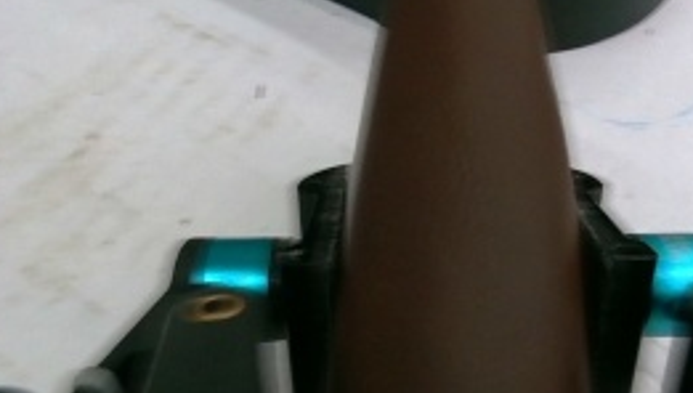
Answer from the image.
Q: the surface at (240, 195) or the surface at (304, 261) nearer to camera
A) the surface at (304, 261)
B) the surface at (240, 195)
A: A)
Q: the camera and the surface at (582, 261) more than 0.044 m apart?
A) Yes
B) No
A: A)
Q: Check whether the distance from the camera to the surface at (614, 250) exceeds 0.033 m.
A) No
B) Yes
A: B)
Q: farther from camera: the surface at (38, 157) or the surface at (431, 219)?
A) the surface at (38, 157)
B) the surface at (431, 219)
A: A)
